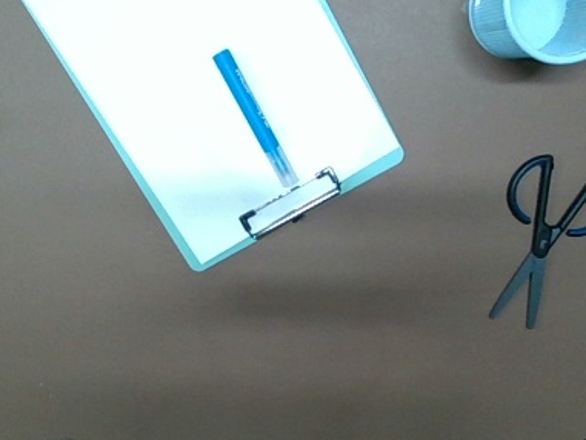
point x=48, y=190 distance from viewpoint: 0.544m.
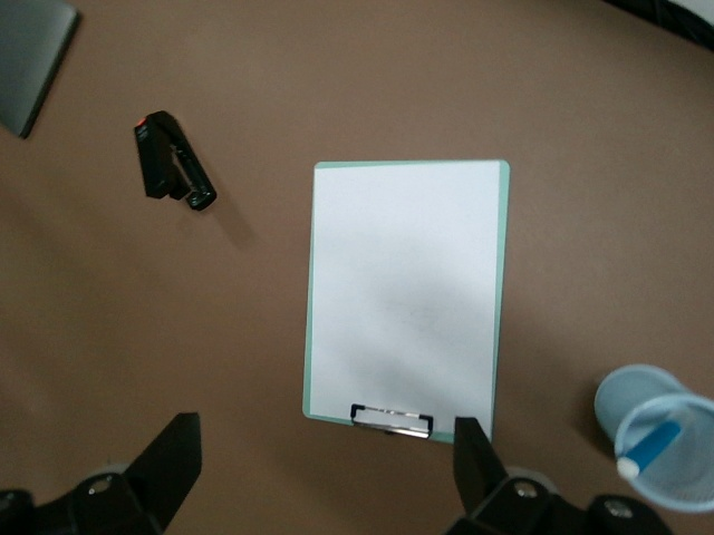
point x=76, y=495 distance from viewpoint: 0.103m.
